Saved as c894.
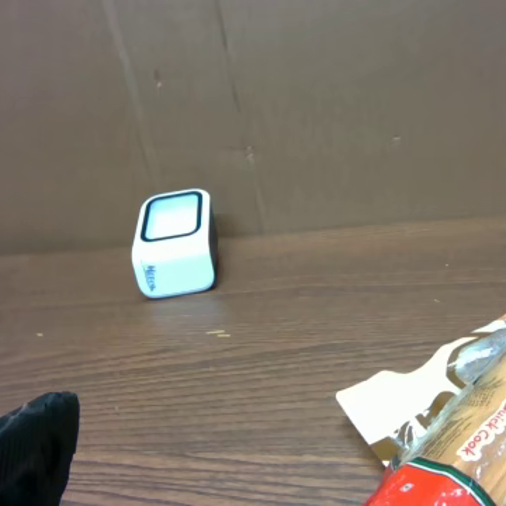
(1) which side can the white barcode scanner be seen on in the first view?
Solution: Left.
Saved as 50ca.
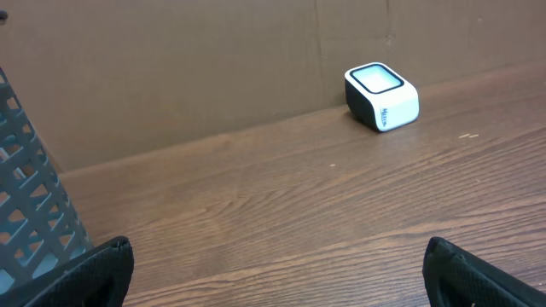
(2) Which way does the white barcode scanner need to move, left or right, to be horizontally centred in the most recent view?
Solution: Left.
